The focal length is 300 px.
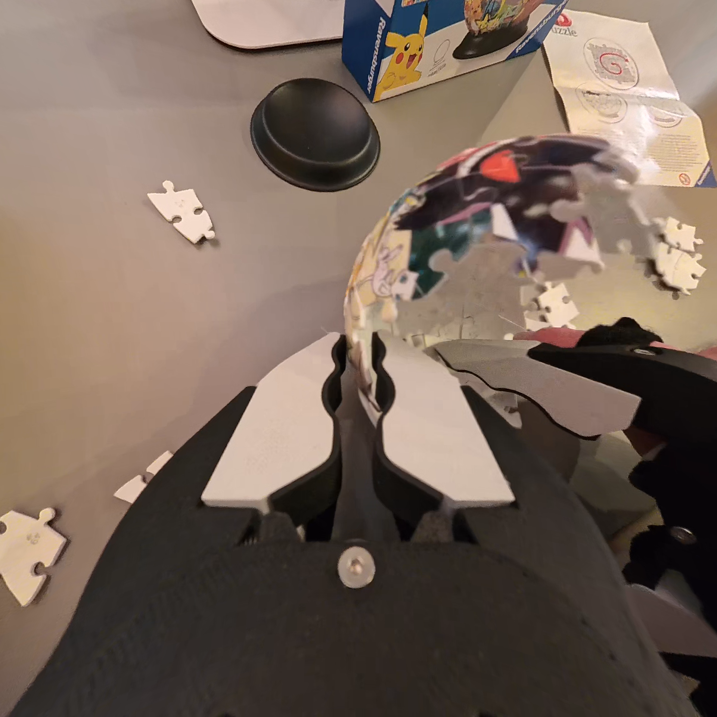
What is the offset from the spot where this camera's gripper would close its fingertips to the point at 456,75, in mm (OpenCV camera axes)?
(83, -229, 111)

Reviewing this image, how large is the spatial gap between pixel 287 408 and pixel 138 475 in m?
0.116

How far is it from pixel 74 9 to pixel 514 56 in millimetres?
344

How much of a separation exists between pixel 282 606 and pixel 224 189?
0.222 metres

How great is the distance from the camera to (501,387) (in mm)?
144

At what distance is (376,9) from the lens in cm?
18.9

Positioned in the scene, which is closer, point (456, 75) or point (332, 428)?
point (332, 428)

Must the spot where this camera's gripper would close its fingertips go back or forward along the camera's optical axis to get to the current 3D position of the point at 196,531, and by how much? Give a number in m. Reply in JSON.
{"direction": "back", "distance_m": 0.085}

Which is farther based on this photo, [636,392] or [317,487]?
[636,392]

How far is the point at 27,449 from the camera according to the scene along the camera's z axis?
143 millimetres

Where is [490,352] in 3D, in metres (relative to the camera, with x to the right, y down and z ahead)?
(0.064, -0.003, 0.146)

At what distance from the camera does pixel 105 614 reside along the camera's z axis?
4.7cm

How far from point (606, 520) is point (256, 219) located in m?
0.290

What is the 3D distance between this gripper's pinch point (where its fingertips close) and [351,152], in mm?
143

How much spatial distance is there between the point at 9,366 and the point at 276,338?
130 millimetres

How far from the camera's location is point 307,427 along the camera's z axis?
0.261ft

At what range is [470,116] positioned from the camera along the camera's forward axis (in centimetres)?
24.8

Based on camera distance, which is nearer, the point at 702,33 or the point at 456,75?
the point at 456,75

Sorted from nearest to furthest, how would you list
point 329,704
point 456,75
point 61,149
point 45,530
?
1. point 329,704
2. point 45,530
3. point 61,149
4. point 456,75

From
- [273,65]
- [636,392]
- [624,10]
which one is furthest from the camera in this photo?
[624,10]

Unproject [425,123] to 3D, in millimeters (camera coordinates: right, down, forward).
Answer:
(53, -186, 238)

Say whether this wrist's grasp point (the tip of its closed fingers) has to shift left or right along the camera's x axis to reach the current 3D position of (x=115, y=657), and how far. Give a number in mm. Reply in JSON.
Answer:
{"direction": "left", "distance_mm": 33}

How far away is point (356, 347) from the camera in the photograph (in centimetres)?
11.5

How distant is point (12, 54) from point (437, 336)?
1.044ft

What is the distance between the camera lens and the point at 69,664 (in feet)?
0.139

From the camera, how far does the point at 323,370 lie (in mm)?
101

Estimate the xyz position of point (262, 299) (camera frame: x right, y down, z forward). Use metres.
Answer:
(-0.058, -0.035, 0.182)
